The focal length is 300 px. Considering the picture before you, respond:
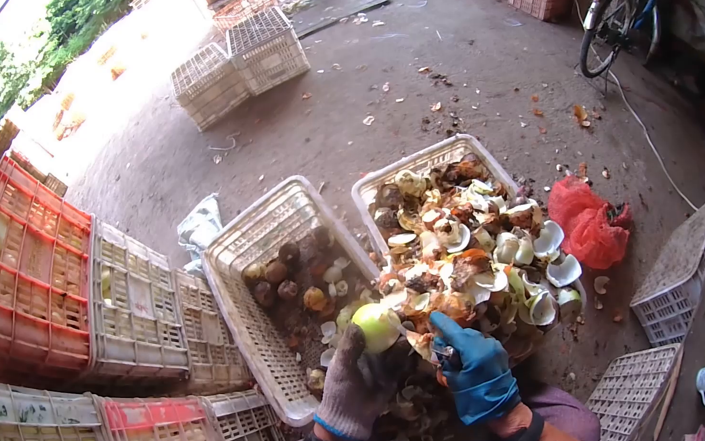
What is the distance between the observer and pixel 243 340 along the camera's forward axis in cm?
59.5

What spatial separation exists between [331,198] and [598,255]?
0.898 m

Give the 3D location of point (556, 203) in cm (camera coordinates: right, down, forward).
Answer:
(68.7, -7.5, 82.2)

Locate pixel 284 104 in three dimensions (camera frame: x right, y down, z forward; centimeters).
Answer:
(-32.7, -56.4, 132.0)

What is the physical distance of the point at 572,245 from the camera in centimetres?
66.5

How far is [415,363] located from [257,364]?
40.9cm

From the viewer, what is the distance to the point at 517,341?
47.6 centimetres

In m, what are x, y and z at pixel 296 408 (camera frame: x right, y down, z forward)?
(-0.129, 0.418, 0.555)

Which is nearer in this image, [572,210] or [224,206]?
[572,210]

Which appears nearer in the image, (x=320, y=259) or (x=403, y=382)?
(x=403, y=382)

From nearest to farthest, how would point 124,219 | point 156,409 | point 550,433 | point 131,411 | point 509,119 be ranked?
1. point 550,433
2. point 131,411
3. point 156,409
4. point 509,119
5. point 124,219

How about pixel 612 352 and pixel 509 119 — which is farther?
pixel 509 119

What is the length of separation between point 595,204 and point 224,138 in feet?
5.258

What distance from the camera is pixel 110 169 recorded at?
1574 mm

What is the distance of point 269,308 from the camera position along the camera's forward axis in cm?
85.6

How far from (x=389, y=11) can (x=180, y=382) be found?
232.6 centimetres

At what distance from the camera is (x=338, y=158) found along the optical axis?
1.103 meters

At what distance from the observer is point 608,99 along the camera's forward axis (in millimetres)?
1041

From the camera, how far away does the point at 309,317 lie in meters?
0.836

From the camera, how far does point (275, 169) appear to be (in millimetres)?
1140

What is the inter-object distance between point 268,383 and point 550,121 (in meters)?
1.402

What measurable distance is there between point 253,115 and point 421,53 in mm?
929

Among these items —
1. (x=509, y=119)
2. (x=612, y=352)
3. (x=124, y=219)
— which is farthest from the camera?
(x=124, y=219)
